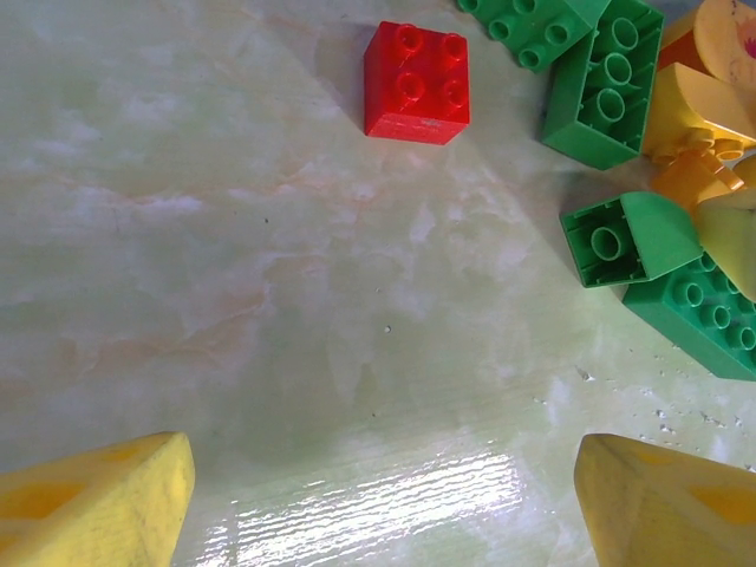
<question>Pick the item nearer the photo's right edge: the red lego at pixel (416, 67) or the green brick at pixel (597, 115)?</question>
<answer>The green brick</answer>
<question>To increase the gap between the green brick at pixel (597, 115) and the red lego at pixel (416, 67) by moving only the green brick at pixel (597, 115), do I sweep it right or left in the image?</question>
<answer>Right</answer>
